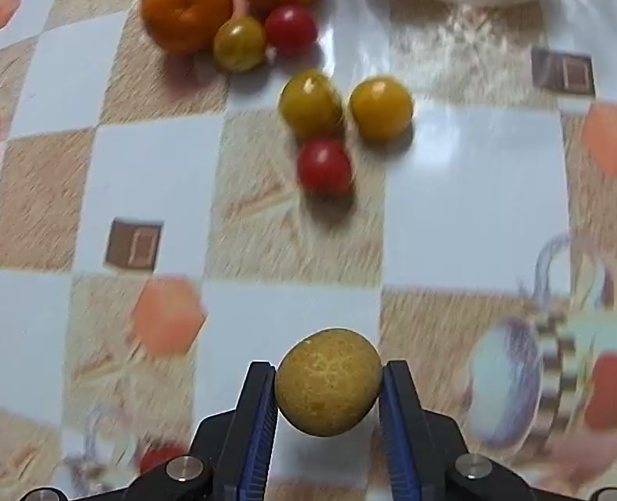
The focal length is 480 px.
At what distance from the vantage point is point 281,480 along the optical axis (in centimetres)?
14.8

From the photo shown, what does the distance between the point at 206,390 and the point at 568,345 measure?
12.3 centimetres

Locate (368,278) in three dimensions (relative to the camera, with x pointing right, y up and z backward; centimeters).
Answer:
(1.9, -0.9, -15.4)

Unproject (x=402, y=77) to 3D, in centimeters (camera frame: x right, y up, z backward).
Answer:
(3.4, 6.4, -16.5)

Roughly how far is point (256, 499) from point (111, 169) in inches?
5.99

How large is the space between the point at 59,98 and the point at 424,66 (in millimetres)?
170

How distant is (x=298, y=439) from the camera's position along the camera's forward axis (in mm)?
149

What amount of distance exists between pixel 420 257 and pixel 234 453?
9.1 centimetres

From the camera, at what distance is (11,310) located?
0.189 metres

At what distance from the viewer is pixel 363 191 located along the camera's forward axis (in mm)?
160

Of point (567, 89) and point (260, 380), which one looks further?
point (567, 89)

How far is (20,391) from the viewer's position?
18.0 cm

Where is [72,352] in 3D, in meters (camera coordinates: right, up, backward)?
(-0.097, -0.041, -0.176)

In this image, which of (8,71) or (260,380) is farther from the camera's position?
(8,71)

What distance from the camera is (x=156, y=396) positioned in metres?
0.164

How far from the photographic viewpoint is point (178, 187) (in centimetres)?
17.8

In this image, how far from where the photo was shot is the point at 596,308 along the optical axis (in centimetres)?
13.4

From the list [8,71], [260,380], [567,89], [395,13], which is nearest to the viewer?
[260,380]

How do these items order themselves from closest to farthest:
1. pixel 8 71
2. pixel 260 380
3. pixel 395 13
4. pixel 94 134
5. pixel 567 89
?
pixel 260 380
pixel 567 89
pixel 395 13
pixel 94 134
pixel 8 71

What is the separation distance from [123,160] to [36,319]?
7.9 cm

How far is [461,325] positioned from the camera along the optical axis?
14.4 centimetres

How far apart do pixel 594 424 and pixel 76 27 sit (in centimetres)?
29.0

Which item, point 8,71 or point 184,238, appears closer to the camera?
point 184,238
